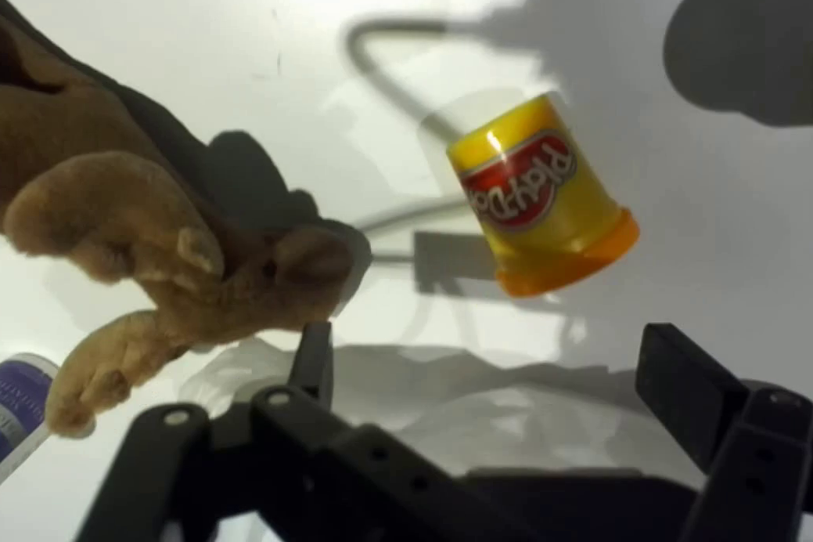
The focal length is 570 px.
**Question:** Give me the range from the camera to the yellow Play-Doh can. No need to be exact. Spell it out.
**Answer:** eighteen centimetres

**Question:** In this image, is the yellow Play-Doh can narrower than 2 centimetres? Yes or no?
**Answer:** no

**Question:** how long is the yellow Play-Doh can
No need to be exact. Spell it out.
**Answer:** six centimetres

